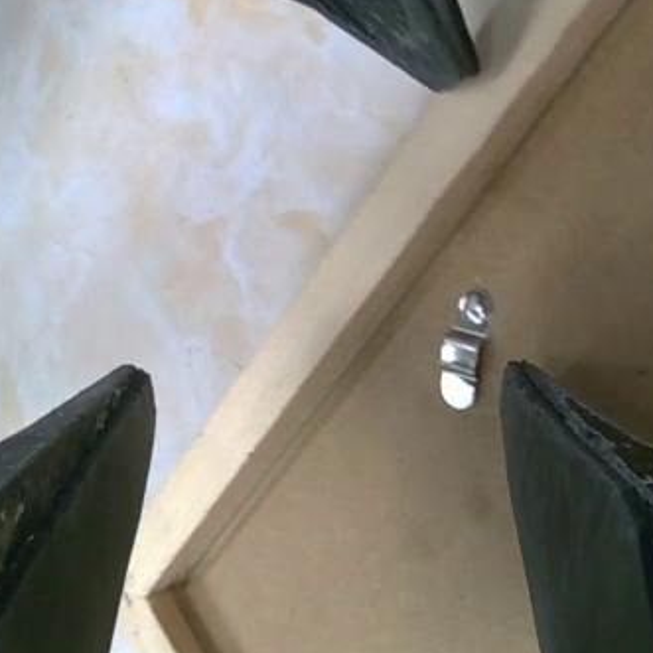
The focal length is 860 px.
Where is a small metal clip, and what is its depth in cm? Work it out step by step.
Position in the image: (462, 344)
Opposite edges: (452, 406), (474, 288)
Span in pixels = sqrt((474 - 452)**2 + (406 - 288)**2) = 120 px
Physical span ~ 2.3 cm
Depth = focal length * physical span / span in pixels = 860 * 2.3 / 120 = 16.5 cm
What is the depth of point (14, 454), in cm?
10.1
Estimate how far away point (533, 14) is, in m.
0.14
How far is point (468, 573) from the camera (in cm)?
16.3
